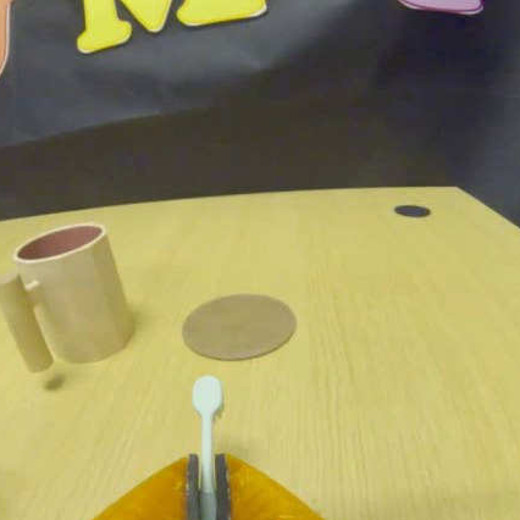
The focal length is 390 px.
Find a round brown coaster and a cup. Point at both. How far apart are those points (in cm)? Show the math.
Round brown coaster: pixel (241, 326), depth ≈ 29.7 cm
Cup: pixel (61, 289), depth ≈ 24.7 cm
Difference in the image plane ≈ 12.6 cm
Depth difference = 29.7 - 24.7 = 5.0 cm
Straight-line distance = √(difference in the image plane² + depth difference²) = √(12.6² + 5.0²) = 13.6 cm
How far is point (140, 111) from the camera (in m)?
0.618
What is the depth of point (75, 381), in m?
0.257
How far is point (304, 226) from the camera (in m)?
0.484
